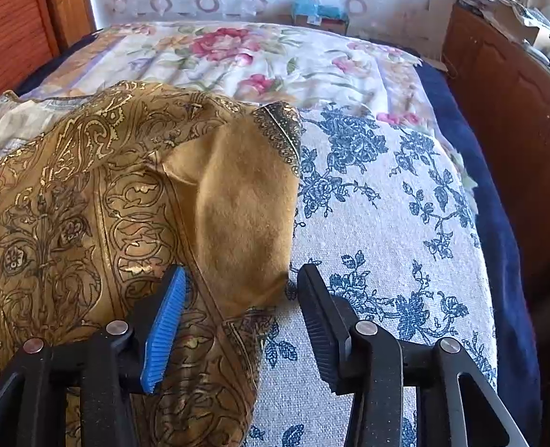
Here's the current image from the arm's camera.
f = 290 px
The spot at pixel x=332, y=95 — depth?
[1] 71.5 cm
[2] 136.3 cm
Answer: [1]
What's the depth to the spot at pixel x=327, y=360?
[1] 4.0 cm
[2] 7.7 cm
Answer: [2]
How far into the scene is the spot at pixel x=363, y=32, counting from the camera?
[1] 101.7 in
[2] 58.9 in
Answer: [2]
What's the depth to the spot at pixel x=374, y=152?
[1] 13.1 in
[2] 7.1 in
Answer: [2]
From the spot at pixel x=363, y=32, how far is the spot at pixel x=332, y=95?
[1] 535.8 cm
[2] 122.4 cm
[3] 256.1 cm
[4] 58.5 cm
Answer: [2]
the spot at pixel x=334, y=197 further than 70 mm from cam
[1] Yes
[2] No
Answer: [1]
